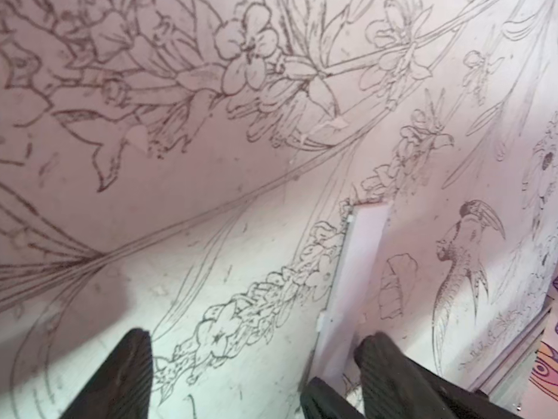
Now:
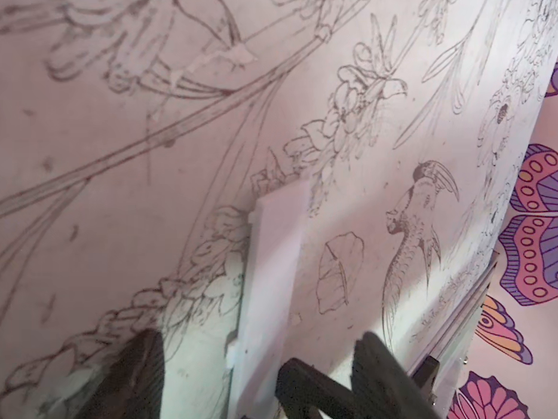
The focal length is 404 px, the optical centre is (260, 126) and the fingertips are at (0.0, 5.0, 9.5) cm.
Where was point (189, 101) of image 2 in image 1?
[309, 152]
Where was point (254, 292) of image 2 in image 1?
[336, 288]
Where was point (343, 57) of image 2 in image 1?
[404, 120]
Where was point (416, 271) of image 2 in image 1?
[464, 299]
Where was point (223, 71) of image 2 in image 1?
[328, 133]
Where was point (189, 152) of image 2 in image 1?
[306, 184]
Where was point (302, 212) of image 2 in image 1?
[371, 232]
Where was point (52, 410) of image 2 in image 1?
[220, 341]
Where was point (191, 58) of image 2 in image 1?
[312, 126]
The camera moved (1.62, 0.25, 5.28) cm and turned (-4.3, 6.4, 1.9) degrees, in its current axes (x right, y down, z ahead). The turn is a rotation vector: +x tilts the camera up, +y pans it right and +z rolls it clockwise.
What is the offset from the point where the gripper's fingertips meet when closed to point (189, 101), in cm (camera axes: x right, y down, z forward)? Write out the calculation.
Match in image 1: (309, 152)
Lens distortion: small
With the camera's turn undone = (309, 152) rotated by (4.3, -6.4, -1.9) degrees = (264, 121)
Parallax in x = 264 - 189 = 75 px
Pixels from centre = 264 - 260 = 4 px
Depth = (focal length * move right - pixels from centre * move ahead) / parallax = (404 * 1.62 - 4 * 5.28) / 75 = (654.48 - 21.12) / 75 = 633.36 / 75 = 8.4 cm
Right of the camera = (x - centre x) * depth / focal length = (189 - 260) * 8.4 / 404 = -1.5 cm
Down from the camera = (y - centre y) * depth / focal length = (101 - 126) * 8.4 / 404 = -0.5 cm
Offset = (right, down, depth) - fingertips = (-1.5, -0.5, 8.4) - (0.0, 5.0, 9.5) = (-1.5, -5.5, -1.1) cm
Is that point where the fingertips would close? no
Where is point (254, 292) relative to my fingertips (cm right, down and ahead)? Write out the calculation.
Match in image 1: (336, 288)
Lens distortion: small
With the camera's turn undone = (336, 288) rotated by (4.3, -6.4, -1.9) degrees = (293, 250)
Parallax in y = 250 - 292 = -42 px
Pixels from centre = 250 - 126 = 124 px
Depth = (focal length * move down - pixels from centre * move ahead) / parallax = (404 * 0.25 - 124 * 5.28) / (-42) = (101 - 654.72) / (-42) = -553.72 / (-42) = 13.2 cm
Right of the camera ~ -0.2 cm
Down from the camera ~ 5.1 cm
Offset = (right, down, depth) - fingertips = (-0.2, 5.1, 13.2) - (0.0, 5.0, 9.5) = (-0.2, 0.1, 3.7) cm
Is that point where the fingertips would close? no
